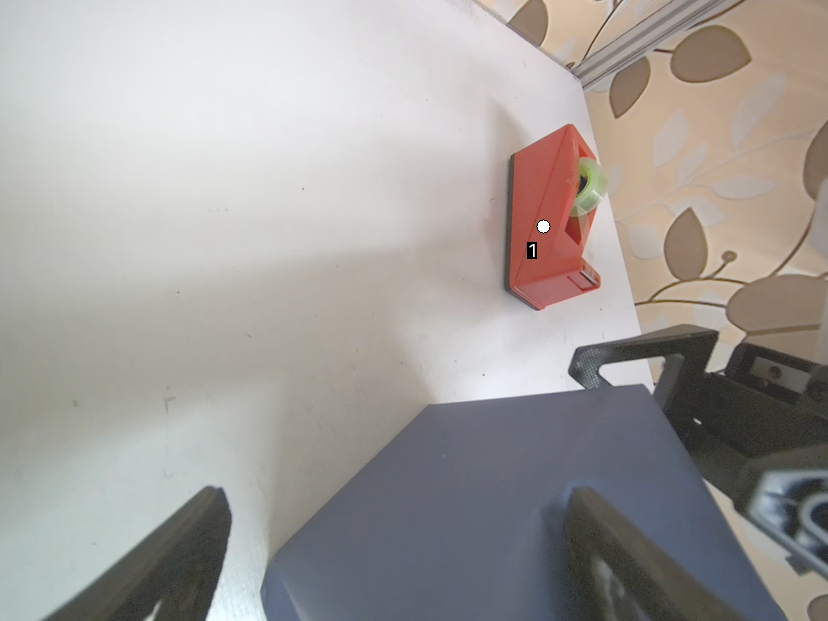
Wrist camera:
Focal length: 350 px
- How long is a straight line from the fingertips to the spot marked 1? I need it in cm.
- 28.9 centimeters
